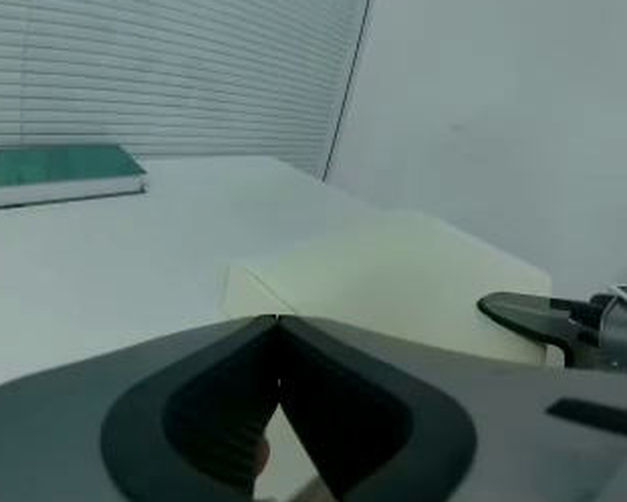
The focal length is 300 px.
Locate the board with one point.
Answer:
(400, 269)

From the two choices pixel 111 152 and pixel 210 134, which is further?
pixel 210 134

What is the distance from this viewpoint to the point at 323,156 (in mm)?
1035

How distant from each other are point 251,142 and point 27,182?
560 millimetres

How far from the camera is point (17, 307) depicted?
204 millimetres

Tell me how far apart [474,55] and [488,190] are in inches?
16.66

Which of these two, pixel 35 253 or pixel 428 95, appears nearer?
pixel 35 253

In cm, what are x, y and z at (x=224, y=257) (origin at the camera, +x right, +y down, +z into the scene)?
(-10.8, 1.0, 36.9)

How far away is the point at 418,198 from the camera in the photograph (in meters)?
1.016

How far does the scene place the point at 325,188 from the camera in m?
0.702

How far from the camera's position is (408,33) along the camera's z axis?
79.5 cm

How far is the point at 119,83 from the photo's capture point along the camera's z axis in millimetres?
456

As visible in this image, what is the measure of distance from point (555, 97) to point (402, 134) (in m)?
0.489

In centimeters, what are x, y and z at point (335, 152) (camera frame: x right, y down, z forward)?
(8.5, -35.4, 106.5)

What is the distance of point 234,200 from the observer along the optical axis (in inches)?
20.19

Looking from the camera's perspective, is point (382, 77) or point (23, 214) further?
point (382, 77)

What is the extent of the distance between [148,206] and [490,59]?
988 millimetres

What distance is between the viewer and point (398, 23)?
79.0 centimetres
